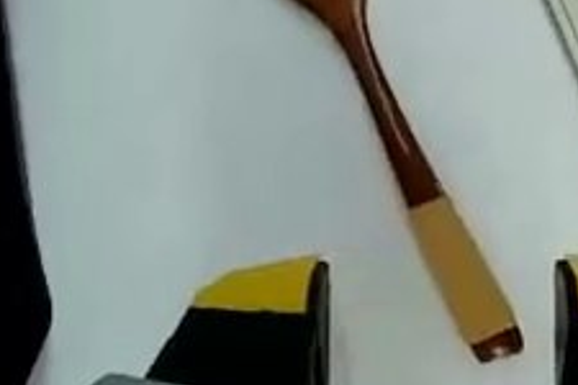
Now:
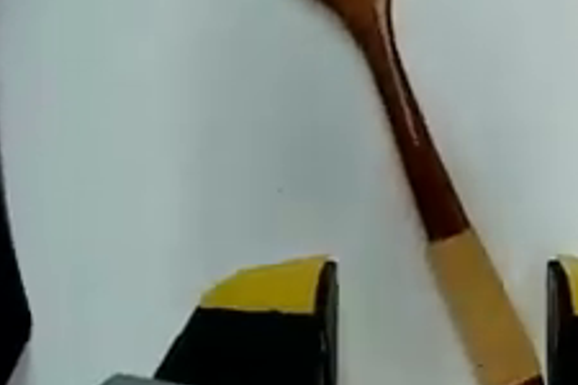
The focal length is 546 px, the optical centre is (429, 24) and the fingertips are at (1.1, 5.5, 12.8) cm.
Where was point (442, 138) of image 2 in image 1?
[416, 121]
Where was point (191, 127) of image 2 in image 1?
[197, 126]
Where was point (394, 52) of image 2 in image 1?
[370, 50]
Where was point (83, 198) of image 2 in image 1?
[100, 198]
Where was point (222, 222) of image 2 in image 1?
[227, 208]
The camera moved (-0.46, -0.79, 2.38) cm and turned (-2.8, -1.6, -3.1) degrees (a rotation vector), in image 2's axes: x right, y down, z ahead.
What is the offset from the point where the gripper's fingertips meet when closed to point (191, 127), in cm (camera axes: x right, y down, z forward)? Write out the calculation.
Match in image 1: (197, 126)
Lens distortion: noticeable, but triangulation still works here
With the camera's turn undone = (197, 126) rotated by (2.8, 1.6, 3.1) degrees = (212, 86)
Shift in y = 86 - 127 = -41 px
Pixels from centre = 86 - 24 = 62 px
Depth = (focal length * move down - pixels from centre * move ahead) / shift = (546 * (-0.79) - 62 * 2.38) / (-41) = (-431.34 - 147.56) / (-41) = -578.9 / (-41) = 14.1 cm
Right of the camera ≈ -6.7 cm
Down from the camera ≈ 2.9 cm
From the fingertips = (right, down, depth) - fingertips = (-6.7, 2.9, 14.1) - (1.1, 5.5, 12.8) = (-7.8, -2.6, 1.3) cm
If I closed now, would that point be between the fingertips? no
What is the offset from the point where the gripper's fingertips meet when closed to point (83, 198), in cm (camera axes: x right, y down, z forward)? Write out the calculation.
Match in image 1: (100, 198)
Lens distortion: too large to triangulate
Depth by eye ≈ 13.5 cm
Right of the camera ≈ -10.5 cm
Down from the camera ≈ 5.3 cm
From the fingertips = (right, down, depth) - fingertips = (-10.5, 5.3, 13.5) - (1.1, 5.5, 12.8) = (-11.6, -0.2, 0.7) cm
If I closed now, would that point be between the fingertips? no
